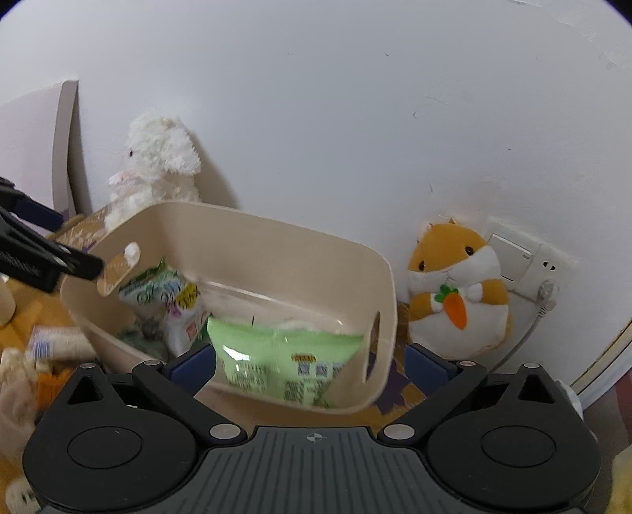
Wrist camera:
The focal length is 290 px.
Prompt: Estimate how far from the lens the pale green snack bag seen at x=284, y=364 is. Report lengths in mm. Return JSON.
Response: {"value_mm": 211}

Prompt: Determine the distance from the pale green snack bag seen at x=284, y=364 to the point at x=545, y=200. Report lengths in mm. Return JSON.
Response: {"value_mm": 361}

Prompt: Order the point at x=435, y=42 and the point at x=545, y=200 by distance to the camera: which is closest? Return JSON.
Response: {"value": "point at x=435, y=42"}

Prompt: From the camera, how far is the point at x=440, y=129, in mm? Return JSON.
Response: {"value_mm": 285}

